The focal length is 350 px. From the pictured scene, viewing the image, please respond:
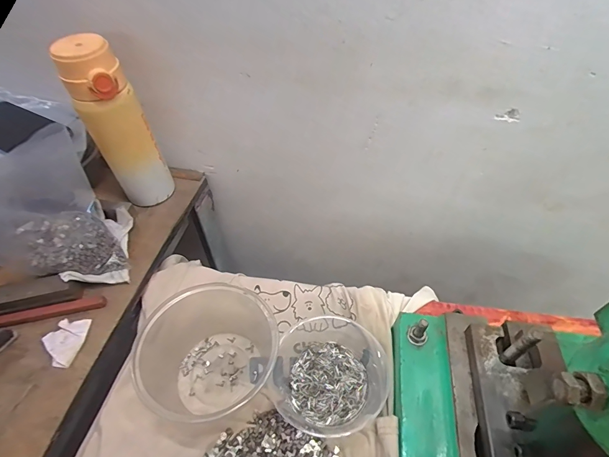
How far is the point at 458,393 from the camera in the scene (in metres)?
0.336

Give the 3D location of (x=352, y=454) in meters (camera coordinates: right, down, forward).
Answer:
(0.047, 0.222, 0.346)

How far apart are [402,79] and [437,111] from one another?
5.9 cm

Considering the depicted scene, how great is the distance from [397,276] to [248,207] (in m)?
0.327

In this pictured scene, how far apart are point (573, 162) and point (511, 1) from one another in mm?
208

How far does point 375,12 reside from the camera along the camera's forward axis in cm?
34.0

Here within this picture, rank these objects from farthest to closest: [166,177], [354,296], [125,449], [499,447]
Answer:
[166,177] > [354,296] > [125,449] > [499,447]

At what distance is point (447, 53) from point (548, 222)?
31.7 centimetres

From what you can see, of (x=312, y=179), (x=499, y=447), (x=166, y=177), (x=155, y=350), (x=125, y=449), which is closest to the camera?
(x=499, y=447)

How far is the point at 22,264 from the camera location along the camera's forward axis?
41.8cm

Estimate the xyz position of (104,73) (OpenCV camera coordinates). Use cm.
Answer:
(-21.2, -16.4, 37.3)

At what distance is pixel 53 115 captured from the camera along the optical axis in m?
0.527

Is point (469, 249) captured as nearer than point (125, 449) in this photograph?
No

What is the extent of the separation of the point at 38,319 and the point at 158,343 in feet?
0.464

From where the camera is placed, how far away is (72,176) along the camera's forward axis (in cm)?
44.4

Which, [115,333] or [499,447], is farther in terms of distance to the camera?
[115,333]

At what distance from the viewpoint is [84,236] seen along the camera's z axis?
0.430 meters

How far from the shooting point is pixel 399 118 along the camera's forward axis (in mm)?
420

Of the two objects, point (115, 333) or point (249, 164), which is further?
point (249, 164)

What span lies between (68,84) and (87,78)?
0.078 ft

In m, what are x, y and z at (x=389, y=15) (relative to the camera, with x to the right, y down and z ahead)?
(0.082, -0.205, 0.338)

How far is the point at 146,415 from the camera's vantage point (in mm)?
372

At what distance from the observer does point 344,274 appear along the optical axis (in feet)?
2.370
